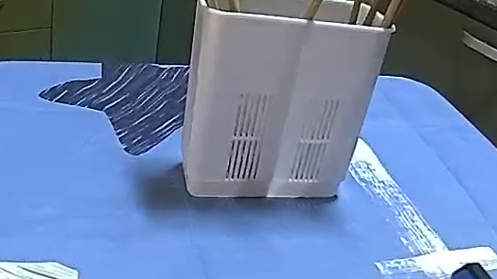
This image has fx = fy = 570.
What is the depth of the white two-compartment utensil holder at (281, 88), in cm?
44.3
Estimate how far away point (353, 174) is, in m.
0.51
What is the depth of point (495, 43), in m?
0.92
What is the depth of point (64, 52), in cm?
185.2
